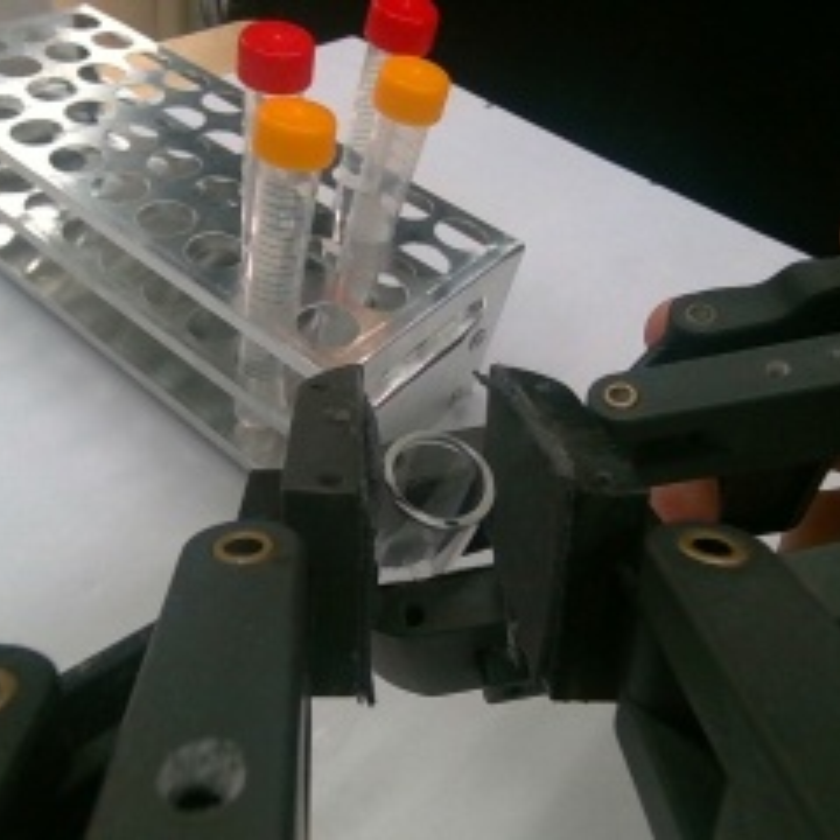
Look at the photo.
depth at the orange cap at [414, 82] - 21 cm
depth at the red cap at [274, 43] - 20 cm
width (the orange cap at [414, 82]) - 2 cm
